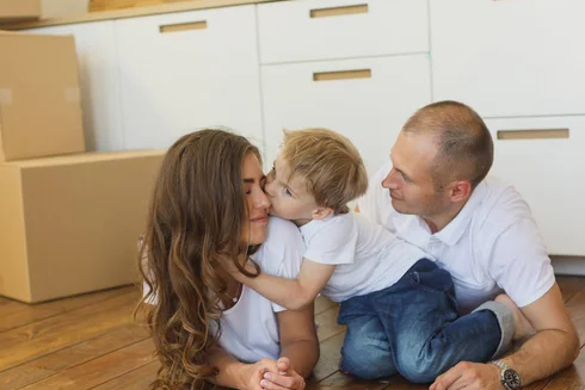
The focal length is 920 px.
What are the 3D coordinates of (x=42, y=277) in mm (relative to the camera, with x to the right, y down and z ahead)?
(-742, 245, 2713)

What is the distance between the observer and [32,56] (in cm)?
301

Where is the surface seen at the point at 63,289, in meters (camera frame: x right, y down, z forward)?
(-0.69, 0.28, 2.76)

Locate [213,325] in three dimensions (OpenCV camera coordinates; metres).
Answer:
(-0.16, 0.26, 1.85)

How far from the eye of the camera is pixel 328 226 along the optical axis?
1770mm

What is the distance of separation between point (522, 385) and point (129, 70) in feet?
6.99

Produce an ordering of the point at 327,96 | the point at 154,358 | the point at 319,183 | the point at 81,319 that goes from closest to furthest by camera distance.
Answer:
1. the point at 319,183
2. the point at 154,358
3. the point at 81,319
4. the point at 327,96

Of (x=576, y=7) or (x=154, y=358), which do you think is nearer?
(x=154, y=358)

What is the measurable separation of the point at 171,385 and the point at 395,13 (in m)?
1.47

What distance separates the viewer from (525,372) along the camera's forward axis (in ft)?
5.68

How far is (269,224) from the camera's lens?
180 cm

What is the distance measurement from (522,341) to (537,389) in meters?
0.31

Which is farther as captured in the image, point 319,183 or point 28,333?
point 28,333

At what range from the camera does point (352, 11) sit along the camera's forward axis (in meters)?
2.89

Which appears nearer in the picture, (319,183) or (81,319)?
(319,183)

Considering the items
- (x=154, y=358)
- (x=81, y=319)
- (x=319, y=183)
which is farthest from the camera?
(x=81, y=319)

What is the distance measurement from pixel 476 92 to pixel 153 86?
124cm

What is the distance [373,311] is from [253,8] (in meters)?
1.46

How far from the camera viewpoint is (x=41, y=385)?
193cm

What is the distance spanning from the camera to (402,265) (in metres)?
1.93

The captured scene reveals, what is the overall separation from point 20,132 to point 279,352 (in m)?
1.47

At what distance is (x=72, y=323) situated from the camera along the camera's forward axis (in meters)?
2.46

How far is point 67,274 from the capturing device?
2765mm
